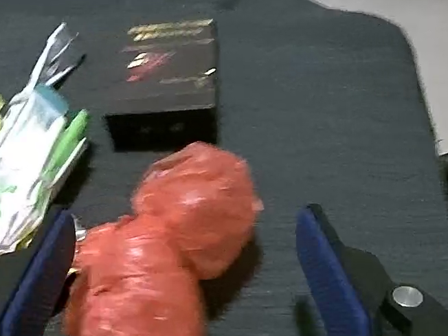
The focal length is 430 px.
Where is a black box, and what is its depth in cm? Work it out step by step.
Position in the image: (161, 90)
Edges: (107, 85), (215, 84)
Span in pixels = sqrt((215 - 107)^2 + (85 - 84)^2) = 108 px
Real span ≈ 5.6 cm
Distance from the camera = focal length * real span / span in pixels = 430 * 5.6 / 108 = 22.3 cm
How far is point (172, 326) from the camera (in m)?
0.106
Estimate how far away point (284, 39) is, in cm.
27.0
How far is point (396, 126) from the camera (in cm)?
19.9
